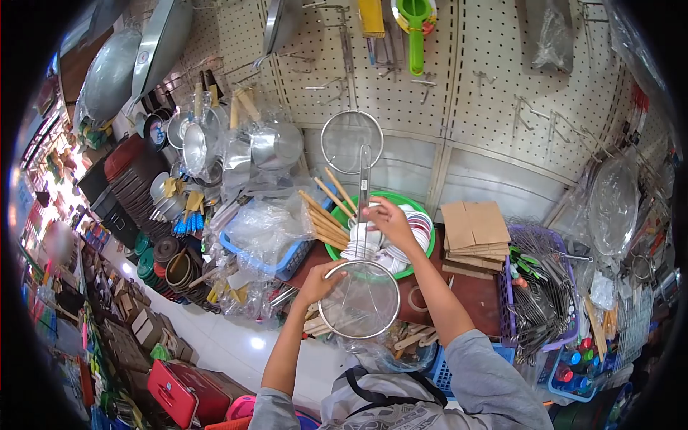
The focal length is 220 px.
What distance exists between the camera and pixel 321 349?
4.021 feet

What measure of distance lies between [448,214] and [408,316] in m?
0.35

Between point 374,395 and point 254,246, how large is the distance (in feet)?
1.75

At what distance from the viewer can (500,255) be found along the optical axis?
0.55 metres

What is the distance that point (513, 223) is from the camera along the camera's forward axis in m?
0.62

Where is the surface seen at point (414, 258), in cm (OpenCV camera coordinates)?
(12.3, 8.5, 42.7)

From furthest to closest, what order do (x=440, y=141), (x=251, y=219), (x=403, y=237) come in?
1. (x=251, y=219)
2. (x=440, y=141)
3. (x=403, y=237)

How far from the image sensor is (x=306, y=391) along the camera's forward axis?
1.29 meters

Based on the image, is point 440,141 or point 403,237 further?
point 440,141

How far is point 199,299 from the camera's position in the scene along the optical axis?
1.12 metres

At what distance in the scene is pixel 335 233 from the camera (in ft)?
2.17

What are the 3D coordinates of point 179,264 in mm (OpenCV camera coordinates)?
(-1054, 289, 1013)

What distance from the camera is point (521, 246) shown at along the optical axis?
61.7 centimetres

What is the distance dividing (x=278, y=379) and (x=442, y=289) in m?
0.37

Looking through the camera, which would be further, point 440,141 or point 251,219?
point 251,219

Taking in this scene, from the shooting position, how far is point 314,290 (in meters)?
0.46

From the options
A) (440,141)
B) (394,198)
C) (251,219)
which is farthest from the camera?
(394,198)

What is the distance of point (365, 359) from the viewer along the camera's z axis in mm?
1189

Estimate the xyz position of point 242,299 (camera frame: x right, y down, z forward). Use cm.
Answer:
(-57.3, 42.8, 98.0)

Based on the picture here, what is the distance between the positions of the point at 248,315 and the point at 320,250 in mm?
648

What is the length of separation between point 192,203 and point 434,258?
113.8 centimetres

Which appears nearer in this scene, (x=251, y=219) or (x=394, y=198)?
(x=251, y=219)

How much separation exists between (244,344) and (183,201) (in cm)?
115.0
